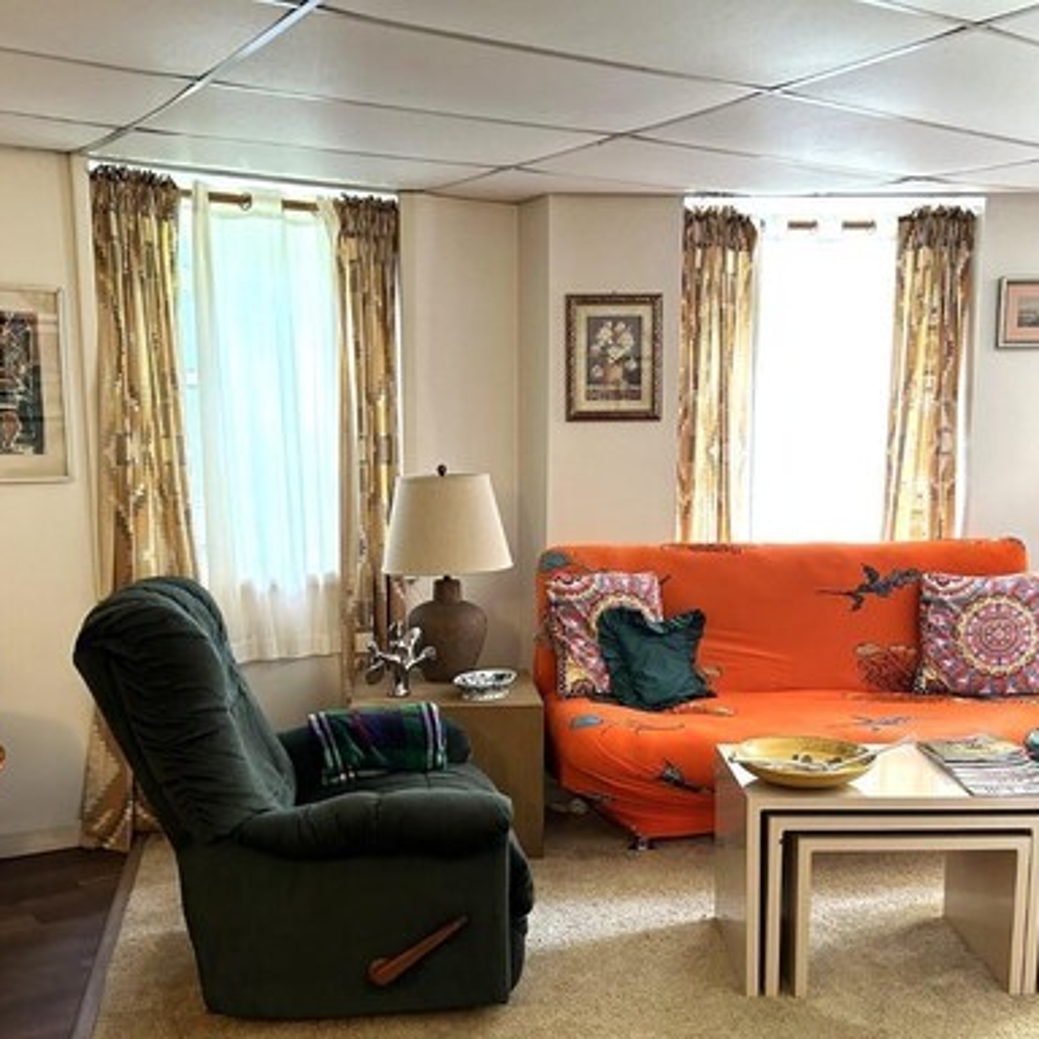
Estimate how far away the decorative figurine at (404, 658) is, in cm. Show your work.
Endpoints: (367, 655), (435, 655)
True span ≈ 22.9 cm
Span in the image = 435 − 367 = 68 px
Focal length ≈ 1230 px
Distance = focal length × true span ÷ span in the image = 1230 × 22.9 ÷ 68 = 414.2 cm
